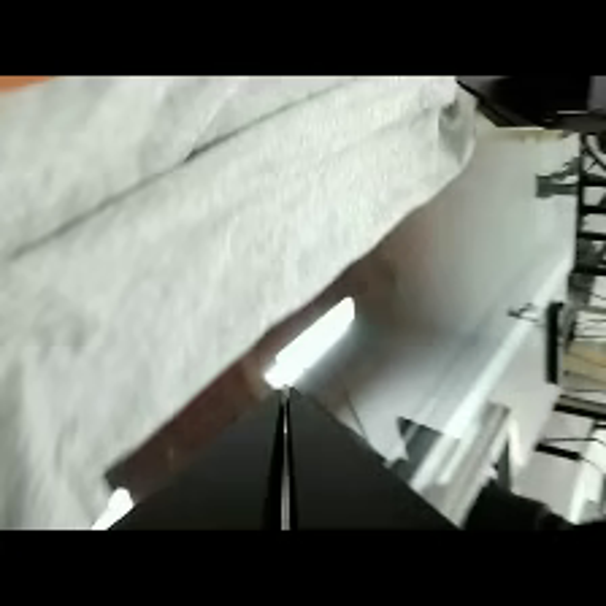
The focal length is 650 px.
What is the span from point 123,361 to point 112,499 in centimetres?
6.7

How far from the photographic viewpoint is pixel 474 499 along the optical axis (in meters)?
0.715

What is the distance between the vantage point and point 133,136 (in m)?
0.277

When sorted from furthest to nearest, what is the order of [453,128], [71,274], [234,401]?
[453,128], [234,401], [71,274]

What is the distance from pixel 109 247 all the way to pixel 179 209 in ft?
0.147

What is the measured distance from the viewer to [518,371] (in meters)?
0.907

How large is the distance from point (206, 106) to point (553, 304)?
34.13 inches

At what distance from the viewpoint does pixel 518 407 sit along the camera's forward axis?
3.044 ft

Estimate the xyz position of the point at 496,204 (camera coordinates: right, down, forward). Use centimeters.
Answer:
(23.5, -12.0, 71.3)

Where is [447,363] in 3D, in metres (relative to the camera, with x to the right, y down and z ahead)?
(0.173, 0.053, 0.682)

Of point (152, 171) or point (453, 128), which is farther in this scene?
point (453, 128)

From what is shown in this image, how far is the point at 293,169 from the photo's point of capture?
1.232 feet

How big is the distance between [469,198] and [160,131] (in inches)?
16.83

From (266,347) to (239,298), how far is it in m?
0.049

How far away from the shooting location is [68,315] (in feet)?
0.872

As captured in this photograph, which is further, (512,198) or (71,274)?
(512,198)

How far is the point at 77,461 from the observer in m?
0.282

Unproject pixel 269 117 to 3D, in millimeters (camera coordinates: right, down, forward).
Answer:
(-7, -106, 350)

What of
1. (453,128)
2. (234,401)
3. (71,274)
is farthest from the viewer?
(453,128)

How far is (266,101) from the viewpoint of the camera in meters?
0.345

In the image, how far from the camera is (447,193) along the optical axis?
23.28 inches

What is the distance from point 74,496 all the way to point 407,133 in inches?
13.72

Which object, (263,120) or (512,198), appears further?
(512,198)
